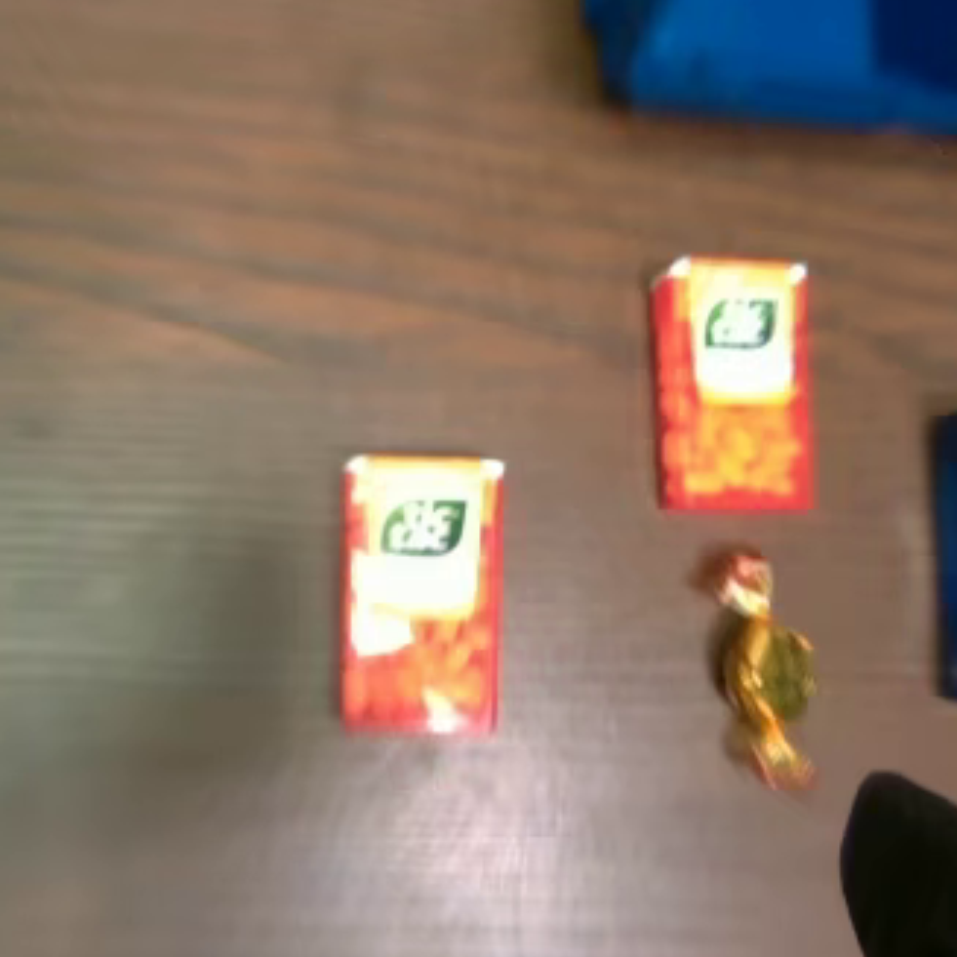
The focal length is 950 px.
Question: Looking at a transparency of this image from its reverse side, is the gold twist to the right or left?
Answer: left

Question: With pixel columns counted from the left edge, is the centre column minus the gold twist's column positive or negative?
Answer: negative

